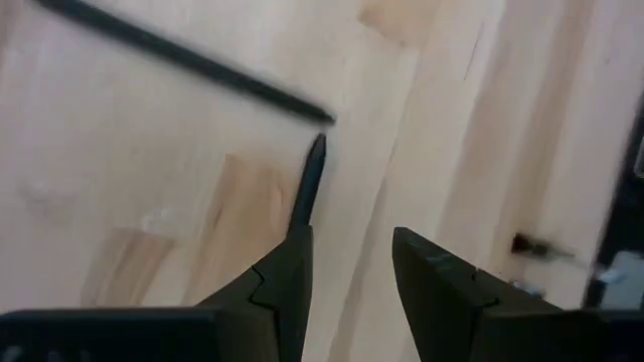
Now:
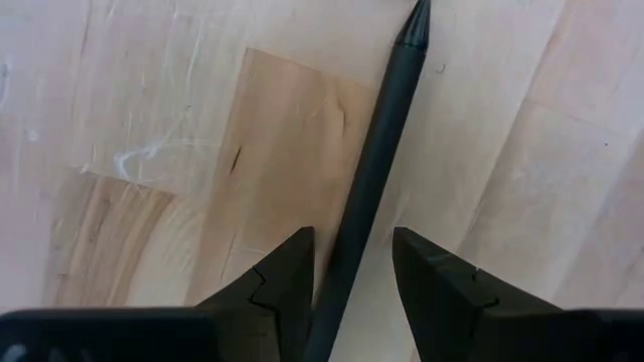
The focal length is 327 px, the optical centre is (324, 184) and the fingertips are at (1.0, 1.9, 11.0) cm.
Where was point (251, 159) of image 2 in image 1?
[227, 218]
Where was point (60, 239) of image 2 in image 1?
[95, 273]
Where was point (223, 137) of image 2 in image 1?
[210, 205]
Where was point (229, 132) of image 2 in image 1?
[214, 202]
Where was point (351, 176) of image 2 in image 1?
[285, 231]
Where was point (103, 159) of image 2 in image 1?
[134, 220]
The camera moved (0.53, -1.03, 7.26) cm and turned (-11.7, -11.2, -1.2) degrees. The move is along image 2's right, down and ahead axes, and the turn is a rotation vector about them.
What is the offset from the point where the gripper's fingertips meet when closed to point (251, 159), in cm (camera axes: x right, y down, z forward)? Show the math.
Same point in image 1: (227, 218)
Lens distortion: small
With the camera's turn undone = (227, 218) rotated by (11.7, 11.2, 1.2) degrees = (294, 149)
Parallax in x = 294 - 251 = 43 px
Pixels from centre = 294 - 324 = -30 px
Depth = (focal length * move right - pixels from centre * move ahead) / parallax = (327 * 0.53 - (-30) * 7.26) / 43 = (173.31 - (-217.8)) / 43 = 391.11 / 43 = 9.1 cm
Right of the camera = (x - centre x) * depth / focal length = (251 - 324) * 9.1 / 327 = -2.0 cm
Down from the camera = (y - centre y) * depth / focal length = (159 - 184) * 9.1 / 327 = -0.7 cm
From the fingertips = (right, down, depth) - fingertips = (-2.0, -0.7, 9.1) - (1.0, 1.9, 11.0) = (-3.0, -2.6, -1.9) cm
Would the fingertips close on that exact spot? no
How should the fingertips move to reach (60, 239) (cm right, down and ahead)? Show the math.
Same point in image 1: (95, 273)
Lens distortion: small
With the camera's turn undone = (95, 273) rotated by (11.7, 11.2, 1.2) degrees = (184, 195)
Parallax in x = 184 - 60 = 124 px
Pixels from centre = 184 - 324 = -140 px
Depth = (focal length * move right - pixels from centre * move ahead) / parallax = (327 * 0.53 - (-140) * 7.26) / 124 = (173.31 - (-1016.4)) / 124 = 1189.71 / 124 = 9.6 cm
Right of the camera: about -7.9 cm
Down from the camera: about 1.7 cm
From the fingertips = (right, down, depth) - fingertips = (-7.9, 1.7, 9.6) - (1.0, 1.9, 11.0) = (-8.9, -0.2, -1.4) cm
Would the fingertips close on that exact spot? no
